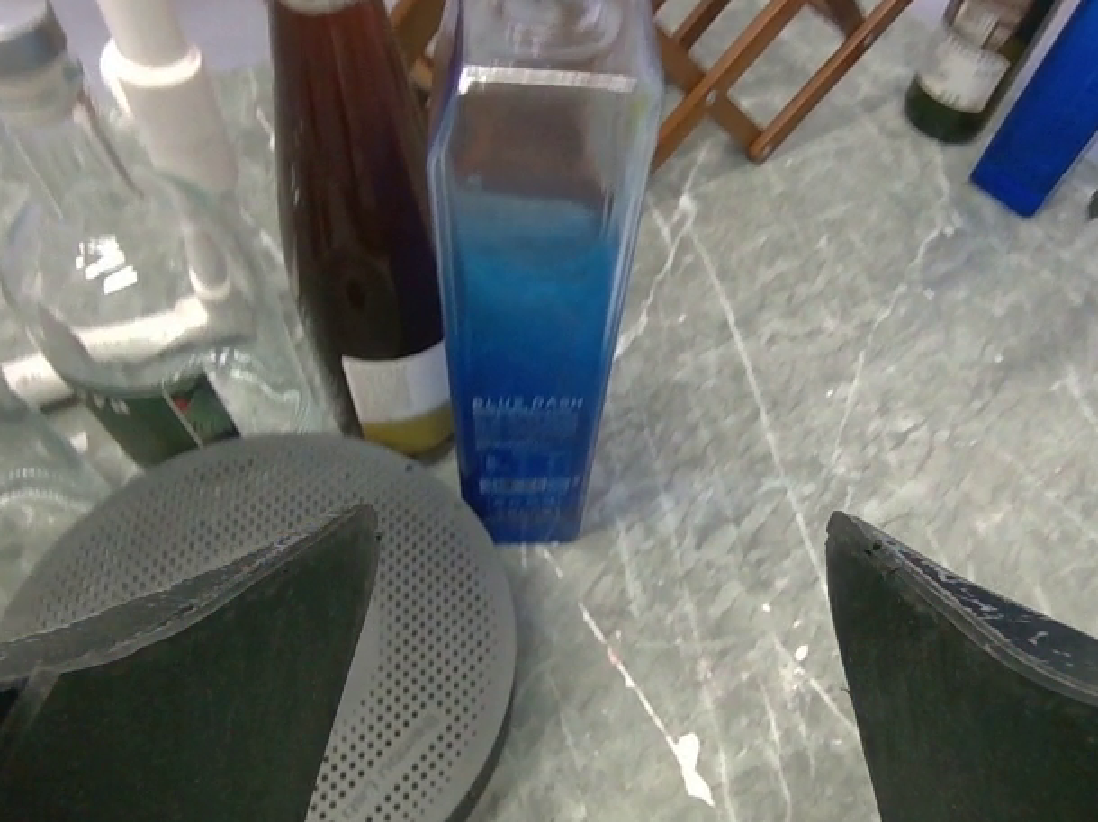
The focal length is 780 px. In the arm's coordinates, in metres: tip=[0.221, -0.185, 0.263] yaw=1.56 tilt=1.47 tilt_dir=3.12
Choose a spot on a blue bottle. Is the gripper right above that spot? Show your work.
Blue bottle: at (546, 108)
Where the gripper would land: (534, 772)
Error right in the picture: about -0.019 m
Error up in the picture: about 0.103 m
Picture right, in the arm's axes = (cos(yaw), sin(yaw)) = (cos(1.56), sin(1.56)) = (0.011, 1.000)
Picture up, in the arm's axes = (-sin(yaw), cos(yaw)) = (-1.000, 0.011)
Move = error right * picture right + error up * picture up = -0.019 * (0.011, 1.000) + 0.103 * (-1.000, 0.011) = (-0.103, -0.018) m
Goal = tip + move = (0.221, -0.185) + (-0.103, -0.018) = (0.118, -0.203) m
Length of the move = sqrt((-0.103)^2 + (-0.018)^2) = 0.105 m
Lined up (within 0.02 m)? 0.105 >= 0.02, so no
